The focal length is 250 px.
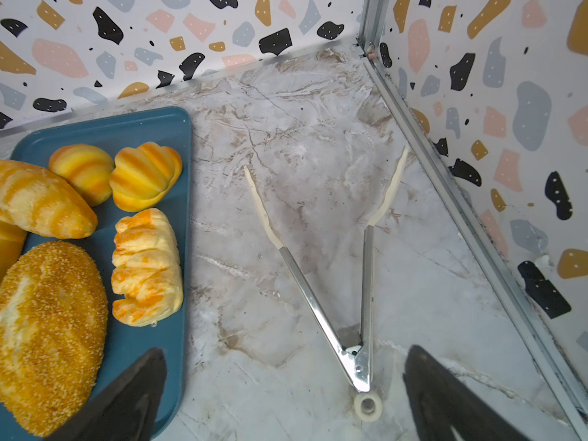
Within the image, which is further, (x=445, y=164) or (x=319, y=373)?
(x=445, y=164)

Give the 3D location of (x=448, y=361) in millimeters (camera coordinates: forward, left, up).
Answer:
(237, -143, -122)

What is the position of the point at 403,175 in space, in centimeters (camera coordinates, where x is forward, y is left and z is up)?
(31.6, -13.7, 5.4)

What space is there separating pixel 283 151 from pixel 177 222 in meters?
0.163

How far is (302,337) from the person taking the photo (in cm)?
25.0

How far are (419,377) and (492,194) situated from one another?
314 mm

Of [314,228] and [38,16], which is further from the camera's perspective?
[38,16]

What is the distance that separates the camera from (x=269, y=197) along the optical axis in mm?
313

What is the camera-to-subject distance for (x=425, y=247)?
27.9cm

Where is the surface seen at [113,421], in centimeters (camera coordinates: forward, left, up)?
(6.6, 4.9, -5.1)

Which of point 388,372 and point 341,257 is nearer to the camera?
point 388,372

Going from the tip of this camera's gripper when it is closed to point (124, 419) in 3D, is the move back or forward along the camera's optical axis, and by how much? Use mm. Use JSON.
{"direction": "back", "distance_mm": 25}

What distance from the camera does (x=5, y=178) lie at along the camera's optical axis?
0.252 meters

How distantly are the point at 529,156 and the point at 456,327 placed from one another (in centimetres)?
18.0

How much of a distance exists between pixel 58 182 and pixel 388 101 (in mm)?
441

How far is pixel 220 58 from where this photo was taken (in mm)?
425

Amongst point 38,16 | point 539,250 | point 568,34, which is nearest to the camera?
point 568,34

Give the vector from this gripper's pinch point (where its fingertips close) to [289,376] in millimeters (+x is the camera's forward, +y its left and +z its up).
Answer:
(143, 0, -89)

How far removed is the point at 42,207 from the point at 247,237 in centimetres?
21.7

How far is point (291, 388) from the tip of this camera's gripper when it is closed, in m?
0.170

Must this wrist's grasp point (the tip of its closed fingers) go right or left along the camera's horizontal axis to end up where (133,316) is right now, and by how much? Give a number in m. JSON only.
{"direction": "left", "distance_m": 0.140}

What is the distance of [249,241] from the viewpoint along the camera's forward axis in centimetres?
29.1

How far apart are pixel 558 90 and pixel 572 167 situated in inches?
2.57

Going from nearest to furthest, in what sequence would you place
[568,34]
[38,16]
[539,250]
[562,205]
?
[568,34] < [562,205] < [539,250] < [38,16]

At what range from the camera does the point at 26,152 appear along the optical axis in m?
0.358

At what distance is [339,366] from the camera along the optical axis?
23.9 cm

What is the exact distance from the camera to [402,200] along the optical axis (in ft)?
0.992
